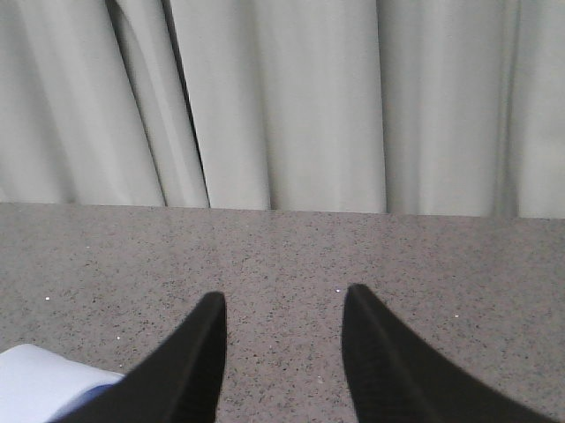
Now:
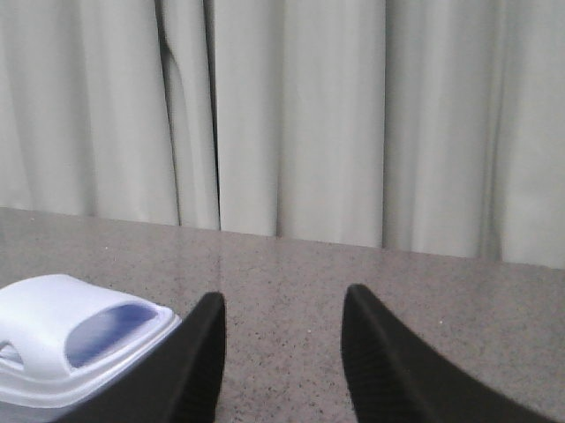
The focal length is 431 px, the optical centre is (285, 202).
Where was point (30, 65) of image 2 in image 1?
out of view
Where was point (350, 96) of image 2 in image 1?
[338, 46]
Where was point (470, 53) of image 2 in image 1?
out of view
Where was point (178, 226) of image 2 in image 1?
[164, 206]
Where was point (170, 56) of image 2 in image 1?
[121, 14]
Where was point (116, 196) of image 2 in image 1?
[92, 179]
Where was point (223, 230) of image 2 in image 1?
[213, 207]
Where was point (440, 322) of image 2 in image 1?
[457, 312]
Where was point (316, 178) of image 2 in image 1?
[308, 142]
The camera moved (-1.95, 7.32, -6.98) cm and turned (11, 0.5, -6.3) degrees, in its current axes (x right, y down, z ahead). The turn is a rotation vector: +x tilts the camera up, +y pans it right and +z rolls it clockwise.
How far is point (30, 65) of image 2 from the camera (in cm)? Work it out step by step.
Same point in image 1: out of view, so can't triangulate
Estimated depth ≈ 71.5 cm
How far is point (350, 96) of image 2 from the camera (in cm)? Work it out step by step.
Same point in image 1: (338, 46)
Lens distortion: small
Corrected for the turn = (338, 46) rotated by (-11, -0.5, 6.3) degrees = (343, 141)
Disparity in y = 141 - 96 = 45 px
Pixels from centre = 141 - 202 = -61 px
Depth = (focal length · move down - pixels from centre · move ahead) / disparity = (431 · 7.32 - (-61) · (-6.98)) / 45 = (3154.92 - 425.78) / 45 = 2729.14 / 45 = 60.6 cm
